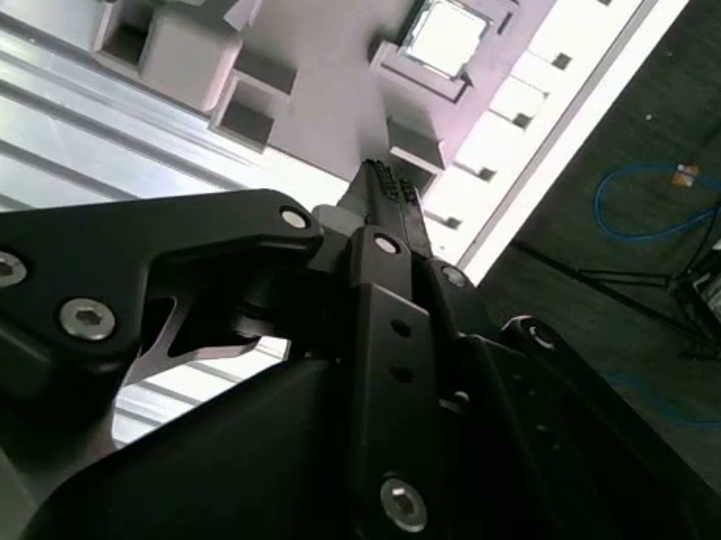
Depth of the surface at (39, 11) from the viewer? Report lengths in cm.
33.1

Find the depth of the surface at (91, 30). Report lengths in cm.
33.8

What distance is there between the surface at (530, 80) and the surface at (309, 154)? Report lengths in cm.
13.7

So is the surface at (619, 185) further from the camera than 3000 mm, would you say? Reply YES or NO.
NO

